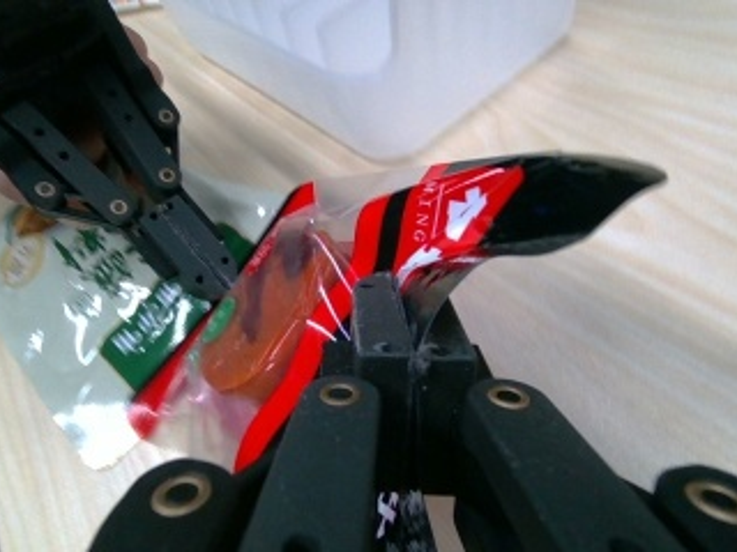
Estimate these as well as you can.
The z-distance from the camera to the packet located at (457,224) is 96 millimetres.
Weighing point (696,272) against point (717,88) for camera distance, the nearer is point (696,272).
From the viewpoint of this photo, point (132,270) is 215 millimetres away.
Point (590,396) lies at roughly 151 millimetres from the camera.
